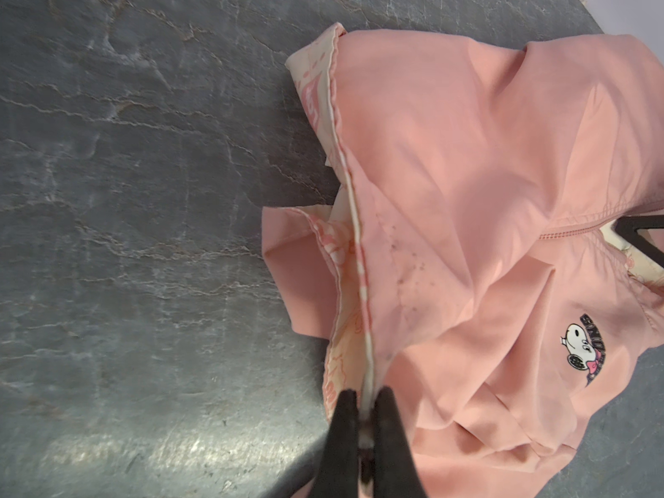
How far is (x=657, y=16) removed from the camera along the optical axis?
1.089 ft

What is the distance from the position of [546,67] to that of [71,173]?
321 millimetres

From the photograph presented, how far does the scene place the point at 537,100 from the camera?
20.3 centimetres

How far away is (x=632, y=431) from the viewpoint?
1.146 ft

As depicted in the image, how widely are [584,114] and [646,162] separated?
0.344 feet

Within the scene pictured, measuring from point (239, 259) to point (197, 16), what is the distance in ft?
0.424

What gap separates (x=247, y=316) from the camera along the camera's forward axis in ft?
0.566

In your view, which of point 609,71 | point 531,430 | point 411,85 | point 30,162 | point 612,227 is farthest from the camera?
point 612,227

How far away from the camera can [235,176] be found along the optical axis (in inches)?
6.74

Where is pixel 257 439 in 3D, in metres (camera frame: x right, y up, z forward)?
(-0.043, -0.105, 0.173)

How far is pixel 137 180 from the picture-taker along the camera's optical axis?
0.155 m

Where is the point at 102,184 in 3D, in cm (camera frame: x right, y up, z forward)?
(-11.1, 3.0, 15.0)

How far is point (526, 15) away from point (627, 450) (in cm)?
52.2

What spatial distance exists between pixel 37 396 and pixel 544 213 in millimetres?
295

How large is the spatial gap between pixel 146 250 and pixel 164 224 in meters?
0.015

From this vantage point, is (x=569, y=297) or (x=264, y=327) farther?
(x=569, y=297)

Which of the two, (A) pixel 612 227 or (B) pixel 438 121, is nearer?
(B) pixel 438 121

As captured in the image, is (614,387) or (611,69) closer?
(611,69)

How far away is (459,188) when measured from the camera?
183mm

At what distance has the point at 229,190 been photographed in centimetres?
17.0

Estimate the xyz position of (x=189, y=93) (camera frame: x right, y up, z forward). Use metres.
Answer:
(-0.077, 0.080, 0.164)

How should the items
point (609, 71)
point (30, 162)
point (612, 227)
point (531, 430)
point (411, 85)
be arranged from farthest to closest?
point (612, 227)
point (609, 71)
point (531, 430)
point (411, 85)
point (30, 162)

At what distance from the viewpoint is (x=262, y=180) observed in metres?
0.177
